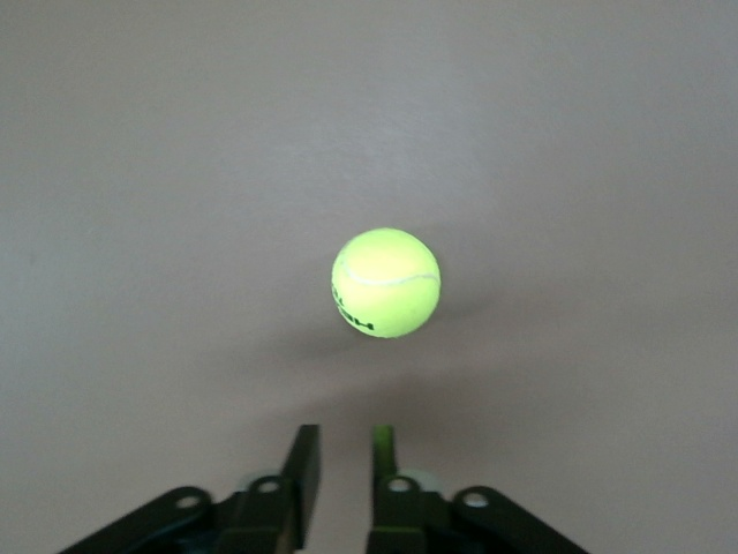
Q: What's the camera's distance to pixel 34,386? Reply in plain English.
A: 310 mm.
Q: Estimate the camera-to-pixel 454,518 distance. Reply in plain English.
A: Depth: 108 mm.
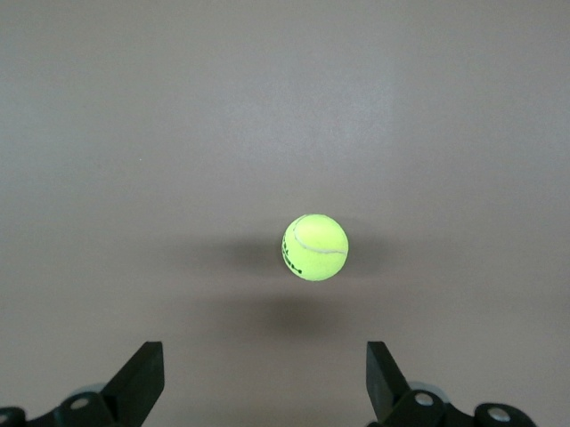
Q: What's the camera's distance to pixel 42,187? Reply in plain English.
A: 374 mm.
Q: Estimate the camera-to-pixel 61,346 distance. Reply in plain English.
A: Depth: 395 mm.
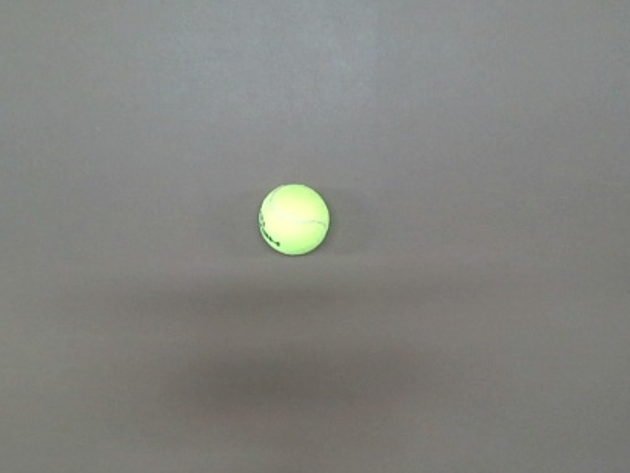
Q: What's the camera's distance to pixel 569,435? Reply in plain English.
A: 631 mm.
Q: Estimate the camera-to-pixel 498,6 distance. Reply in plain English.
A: Depth: 565 mm.
